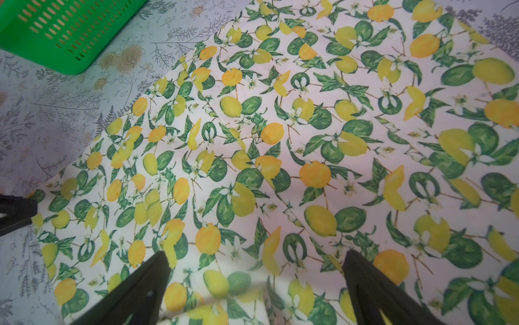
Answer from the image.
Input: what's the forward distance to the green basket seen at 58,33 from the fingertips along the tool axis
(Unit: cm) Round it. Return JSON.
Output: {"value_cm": 21}
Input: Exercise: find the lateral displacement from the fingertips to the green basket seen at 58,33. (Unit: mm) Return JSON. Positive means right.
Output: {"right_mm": -259}
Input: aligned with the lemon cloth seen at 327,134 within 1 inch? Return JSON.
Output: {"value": false}
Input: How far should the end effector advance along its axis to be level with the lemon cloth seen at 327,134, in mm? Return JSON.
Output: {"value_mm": 104}
